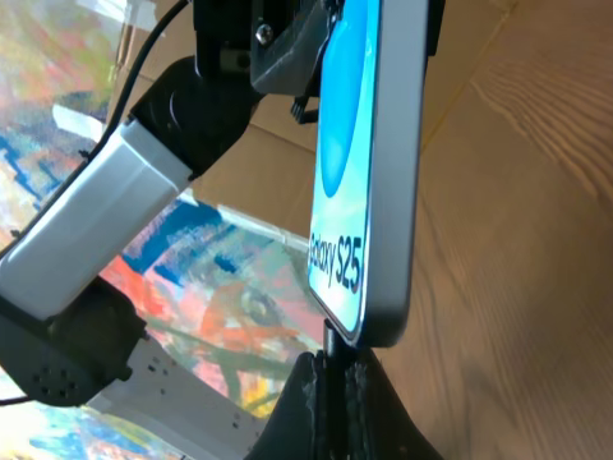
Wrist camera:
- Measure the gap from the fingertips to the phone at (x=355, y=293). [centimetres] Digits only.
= 3.4
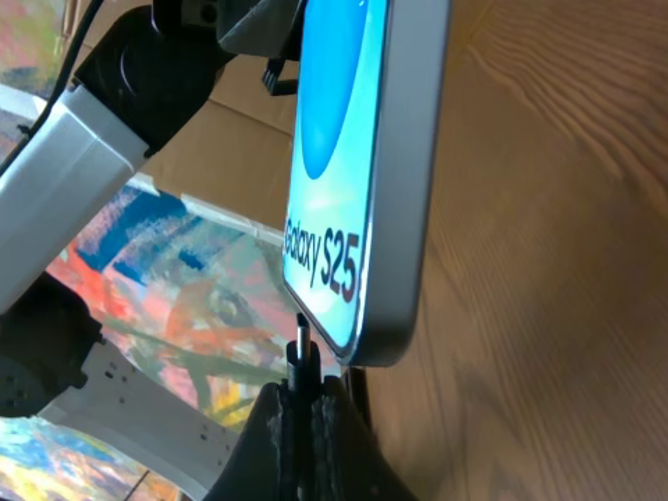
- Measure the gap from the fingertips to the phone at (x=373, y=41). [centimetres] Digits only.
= 7.3
